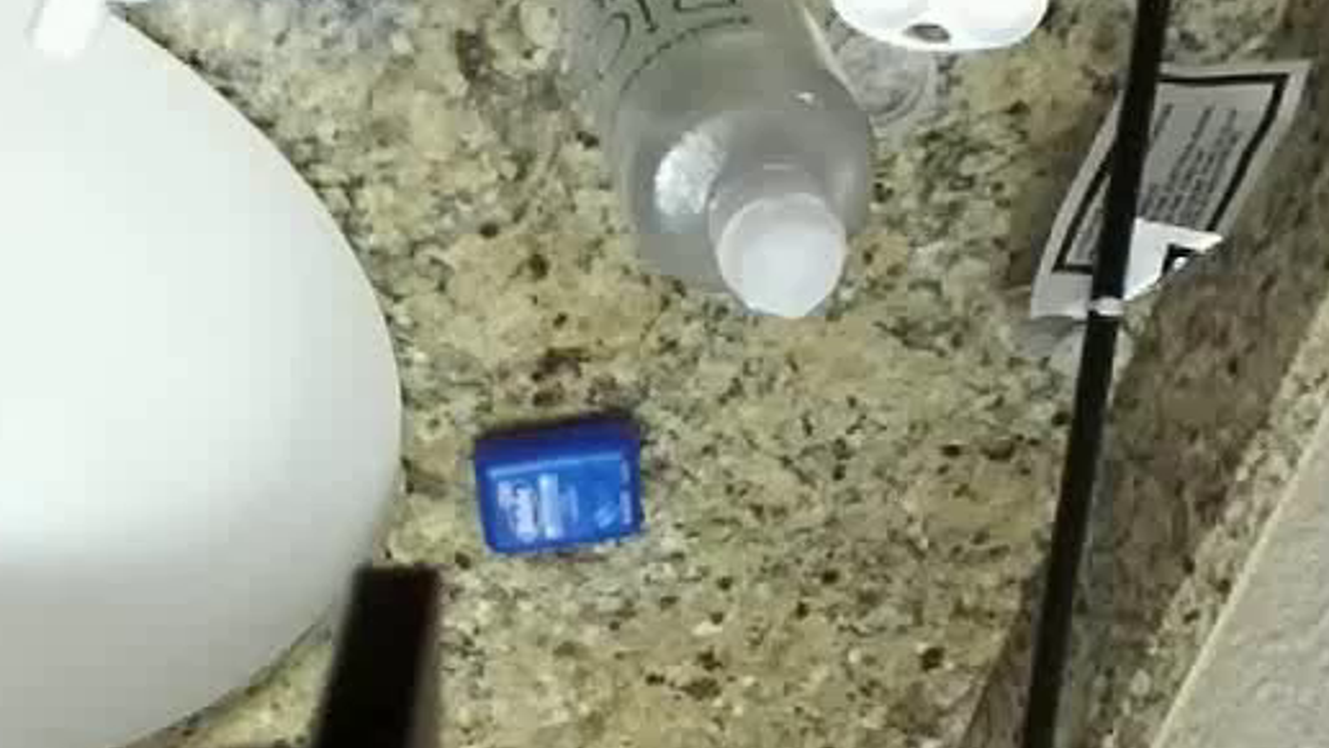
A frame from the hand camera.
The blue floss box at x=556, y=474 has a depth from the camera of 587 millimeters.
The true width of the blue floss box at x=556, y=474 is 50 millimeters.
